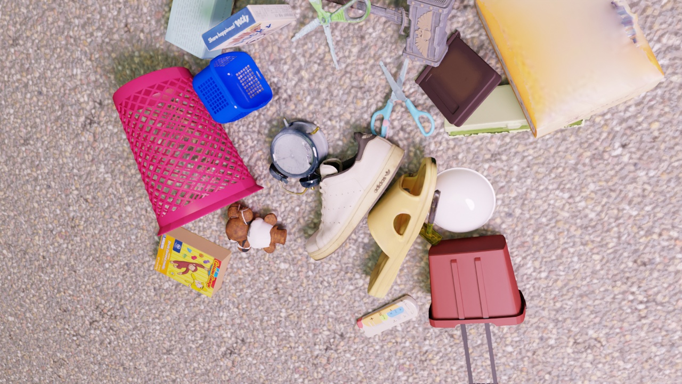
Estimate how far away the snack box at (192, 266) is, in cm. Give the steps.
Opposite edges: (159, 244), (223, 276)
True size ≈ 13.8 cm
Apparent size = √((223 − 159)² + (276 − 244)²) = 72 px
Focal length ≈ 490 px
Distance from the camera = focal length × true size ÷ apparent size = 490 × 13.8 ÷ 72 = 93.9 cm
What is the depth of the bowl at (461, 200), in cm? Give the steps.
Opposite edges: (464, 167), (464, 232)
True size ≈ 10.0 cm
Apparent size = 232 − 167 = 65 px
Distance from the camera = focal length × true size ÷ apparent size = 490 × 10.0 ÷ 65 = 75.4 cm
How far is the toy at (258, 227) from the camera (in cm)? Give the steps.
Opposite edges: (225, 230), (286, 230)
True size ≈ 10.8 cm
Apparent size = 286 − 225 = 61 px
Distance from the camera = focal length × true size ÷ apparent size = 490 × 10.8 ÷ 61 = 86.8 cm
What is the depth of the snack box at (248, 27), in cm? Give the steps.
Opposite edges: (207, 47), (288, 4)
True size ≈ 13.0 cm
Apparent size = √((288 − 207)² + (47 − 4)²) = 92 px
Distance from the camera = focal length × true size ÷ apparent size = 490 × 13.0 ÷ 92 = 69.2 cm
